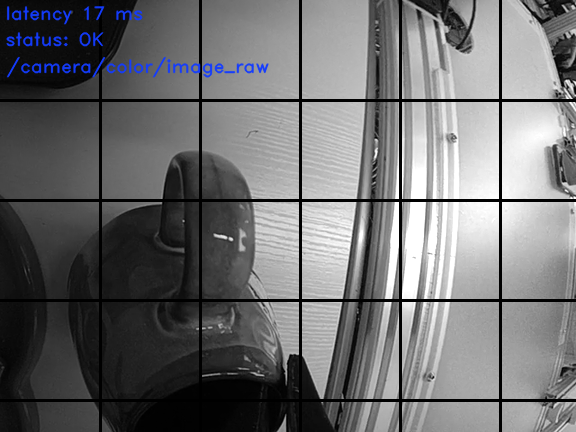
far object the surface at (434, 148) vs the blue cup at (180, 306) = The surface at (434, 148)
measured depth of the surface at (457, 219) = 273 millimeters
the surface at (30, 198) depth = 163 millimeters
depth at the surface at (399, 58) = 272 millimeters
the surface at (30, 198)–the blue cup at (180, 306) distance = 175 millimeters
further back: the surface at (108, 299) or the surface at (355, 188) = The surface at (355, 188)
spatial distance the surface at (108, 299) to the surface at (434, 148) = 293 millimeters
